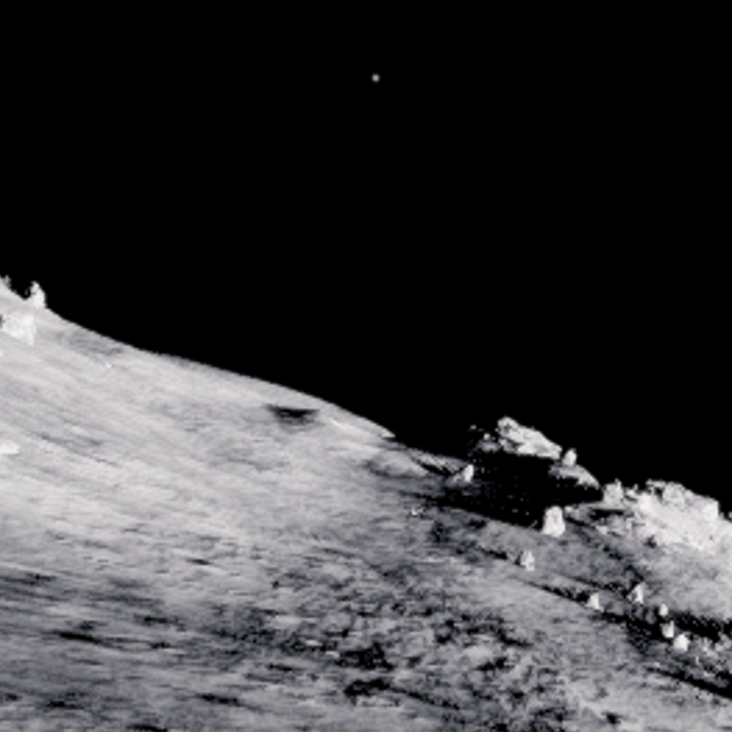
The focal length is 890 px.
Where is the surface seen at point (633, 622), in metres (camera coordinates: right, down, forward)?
(18.13, 17.60, 57.36)

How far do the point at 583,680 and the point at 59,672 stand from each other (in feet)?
84.1

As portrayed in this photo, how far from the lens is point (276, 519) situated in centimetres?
5487

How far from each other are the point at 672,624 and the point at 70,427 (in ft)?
130

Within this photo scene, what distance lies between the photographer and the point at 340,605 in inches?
1288

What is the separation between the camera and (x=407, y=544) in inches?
2505

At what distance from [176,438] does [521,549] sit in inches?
1183

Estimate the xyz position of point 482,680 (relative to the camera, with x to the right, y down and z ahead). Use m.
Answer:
(3.76, 10.12, 26.99)

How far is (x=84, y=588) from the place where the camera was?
21.4m

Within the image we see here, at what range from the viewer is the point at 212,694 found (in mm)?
14141

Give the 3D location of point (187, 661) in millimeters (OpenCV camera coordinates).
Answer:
(-3301, 5655, 16358)

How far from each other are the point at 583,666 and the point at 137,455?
3075 centimetres

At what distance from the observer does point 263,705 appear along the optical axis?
14.6 meters

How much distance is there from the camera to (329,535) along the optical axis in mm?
55847

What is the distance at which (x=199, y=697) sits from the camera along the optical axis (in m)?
13.6

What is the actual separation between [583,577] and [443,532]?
1176cm

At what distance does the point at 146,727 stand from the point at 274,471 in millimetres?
67496

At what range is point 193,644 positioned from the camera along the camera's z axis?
60.6 ft
